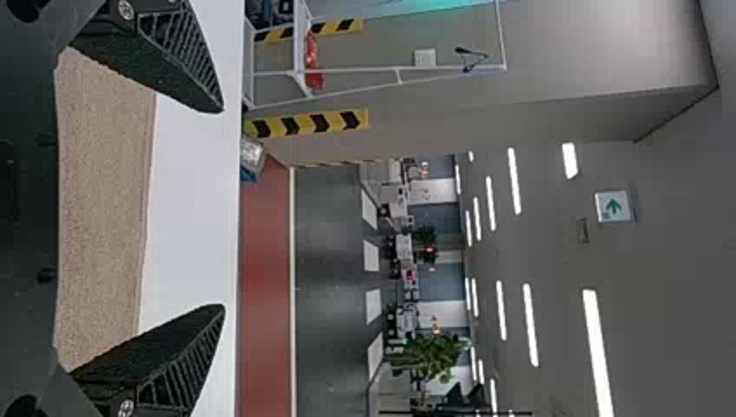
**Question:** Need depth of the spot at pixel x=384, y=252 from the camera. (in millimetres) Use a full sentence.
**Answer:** In this image, the depth of the spot at pixel x=384, y=252 is roughly 9919 millimetres.

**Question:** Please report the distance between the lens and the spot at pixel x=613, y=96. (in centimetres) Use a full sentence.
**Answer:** Seen from the camera, the spot at pixel x=613, y=96 lies at a depth of 208 centimetres.

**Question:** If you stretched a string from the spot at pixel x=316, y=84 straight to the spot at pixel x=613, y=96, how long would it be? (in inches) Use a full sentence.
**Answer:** The spot at pixel x=316, y=84 and the spot at pixel x=613, y=96 sit about 66 inches from each other.

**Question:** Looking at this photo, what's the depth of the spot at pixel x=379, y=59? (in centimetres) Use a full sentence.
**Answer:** The estimated depth of the spot at pixel x=379, y=59 from the camera is 232 centimetres.

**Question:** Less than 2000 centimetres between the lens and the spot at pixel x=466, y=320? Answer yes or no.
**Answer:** yes

